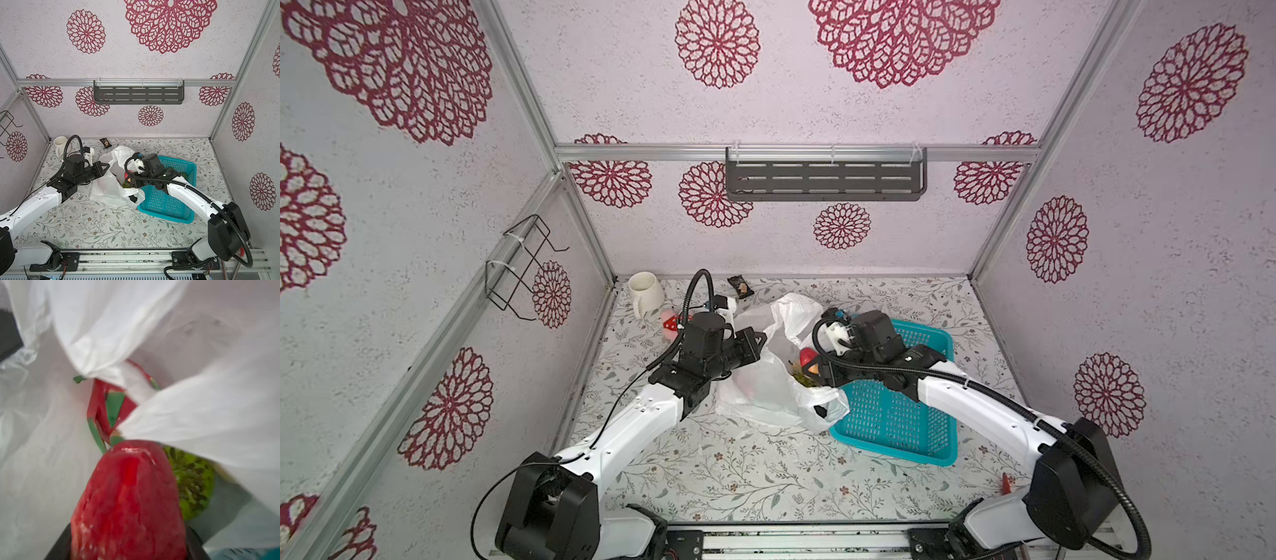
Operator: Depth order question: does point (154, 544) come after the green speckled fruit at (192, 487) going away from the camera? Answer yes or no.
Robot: No.
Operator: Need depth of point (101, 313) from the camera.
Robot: 5.1 cm.
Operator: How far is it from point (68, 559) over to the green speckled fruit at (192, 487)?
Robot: 14.6 cm.
